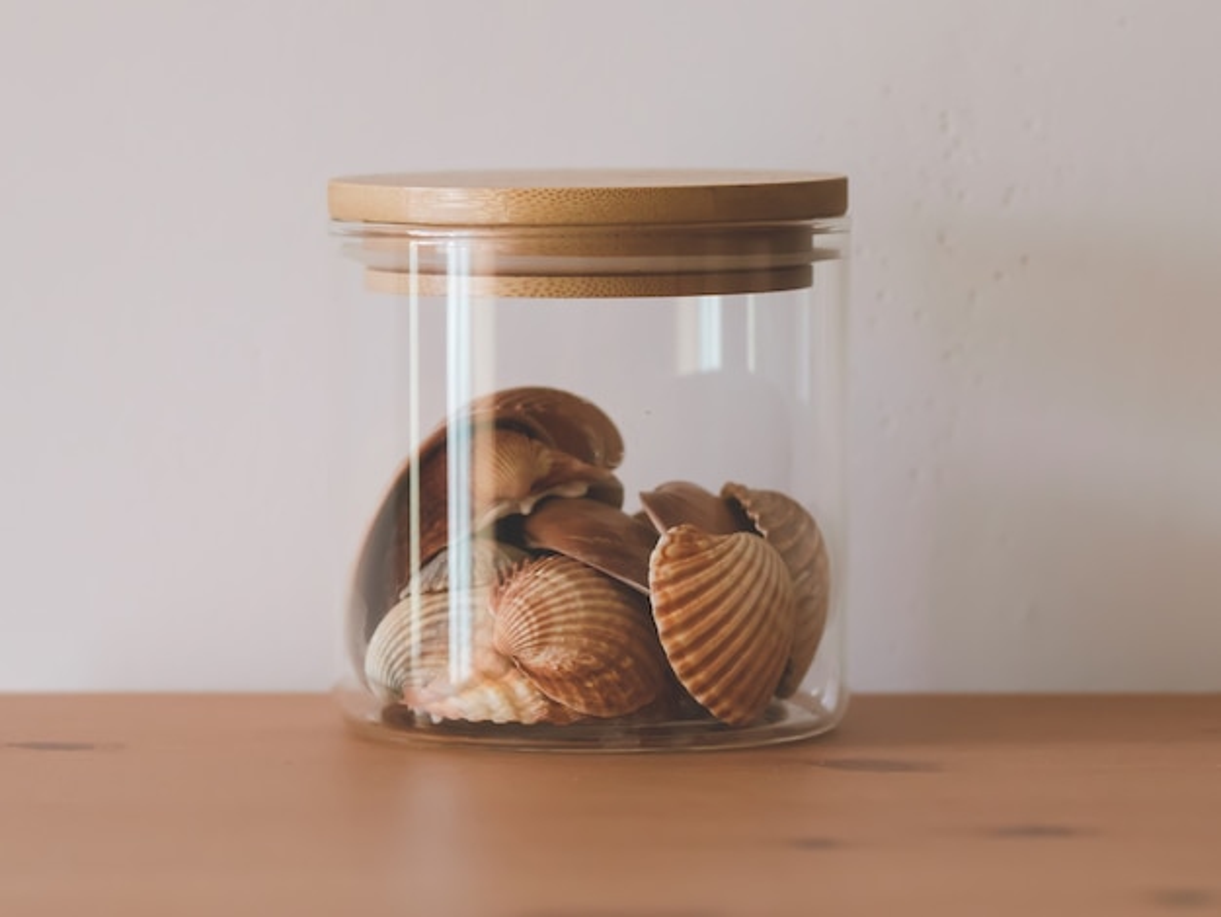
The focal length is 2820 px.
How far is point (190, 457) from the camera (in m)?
0.631
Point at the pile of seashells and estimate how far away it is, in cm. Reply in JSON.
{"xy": [580, 582], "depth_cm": 54.1}
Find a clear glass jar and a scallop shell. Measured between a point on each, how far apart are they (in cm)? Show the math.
Clear glass jar: pixel (595, 457), depth ≈ 57.0 cm
Scallop shell: pixel (798, 564), depth ≈ 56.1 cm
Offset across the image ≈ 4.6 cm
Depth offset = 57.0 - 56.1 = 0.9 cm
Straight-line distance = sqrt(offset across the image^2 + depth offset^2) = sqrt(4.6^2 + 0.9^2) = 4.7 cm
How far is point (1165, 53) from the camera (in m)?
0.613
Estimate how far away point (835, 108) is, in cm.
61.6
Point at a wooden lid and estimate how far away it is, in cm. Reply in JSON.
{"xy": [588, 198], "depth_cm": 53.3}
